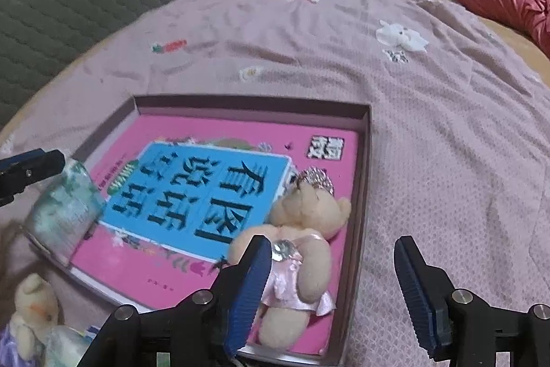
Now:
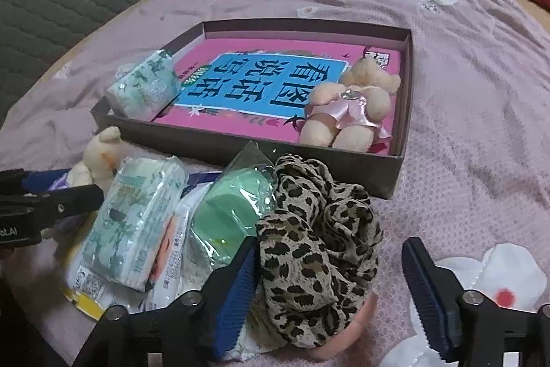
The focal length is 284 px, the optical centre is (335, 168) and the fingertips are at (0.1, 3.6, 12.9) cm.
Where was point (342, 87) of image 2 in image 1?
[273, 231]
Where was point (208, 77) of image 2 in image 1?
[134, 182]
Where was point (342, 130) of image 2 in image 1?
[270, 312]
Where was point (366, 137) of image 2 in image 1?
[298, 325]
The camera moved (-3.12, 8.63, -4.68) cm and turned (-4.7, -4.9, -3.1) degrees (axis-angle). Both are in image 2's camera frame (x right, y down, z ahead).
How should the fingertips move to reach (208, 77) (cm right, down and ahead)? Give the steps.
Same point in image 1: (134, 182)
Lens distortion: too large to triangulate
Depth ~ 28.3 cm
Right of the camera ~ -14.1 cm
Down from the camera ~ -10.1 cm
Offset = (right, down, depth) - fingertips = (-14.1, -10.1, 28.3) - (0.1, 3.6, 12.9) = (-14.2, -13.7, 15.4) cm
Between the fingers? no
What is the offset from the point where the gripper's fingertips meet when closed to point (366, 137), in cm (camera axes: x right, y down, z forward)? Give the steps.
Same point in image 1: (298, 325)
Lens distortion: too large to triangulate
Depth ~ 18.0 cm
Right of the camera = (x - centre x) * depth / focal length = (366 - 335) * 18.0 / 284 = 2.0 cm
Down from the camera = (y - centre y) * depth / focal length = (137 - 168) * 18.0 / 284 = -2.0 cm
Offset = (right, down, depth) - fingertips = (2.0, -2.0, 18.0) - (0.1, 3.6, 12.9) = (1.9, -5.6, 5.1) cm
Between the fingers? no
